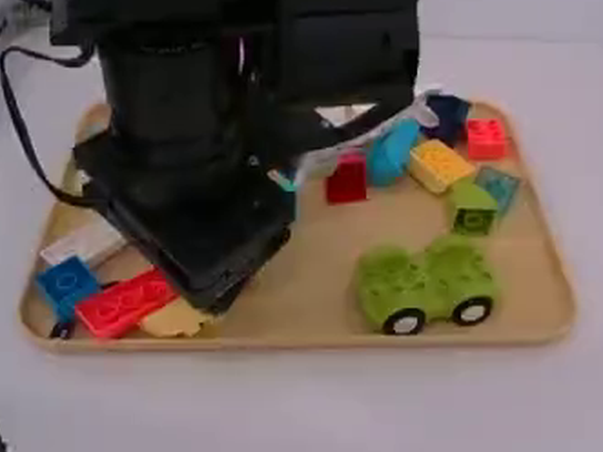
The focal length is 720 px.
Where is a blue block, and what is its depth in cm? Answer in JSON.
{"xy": [68, 281], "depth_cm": 47.1}
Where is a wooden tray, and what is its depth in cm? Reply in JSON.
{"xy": [297, 303], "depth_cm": 49.9}
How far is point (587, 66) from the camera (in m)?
0.75
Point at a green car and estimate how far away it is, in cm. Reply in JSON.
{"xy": [407, 290], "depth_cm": 48.2}
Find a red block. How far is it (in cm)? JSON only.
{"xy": [112, 312], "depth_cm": 46.6}
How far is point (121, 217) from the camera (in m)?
0.35
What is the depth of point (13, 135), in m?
0.62
